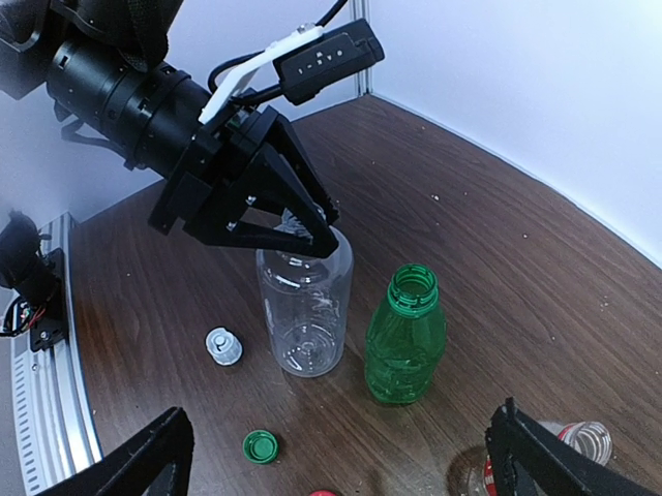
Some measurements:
Who is nearer to the camera, the white cap @ 223,346 or the green bottle @ 405,346?

The green bottle.

the green bottle @ 405,346 how wide
Answer in m.

About 0.052 m.

Tell me how far into the scene the green cap @ 261,444 sits, measured from the camera. Answer in m.

About 0.275 m.

I'd like to know the distance between the green cap @ 261,444 and the white cap @ 223,346. Answer in m.

About 0.102 m.

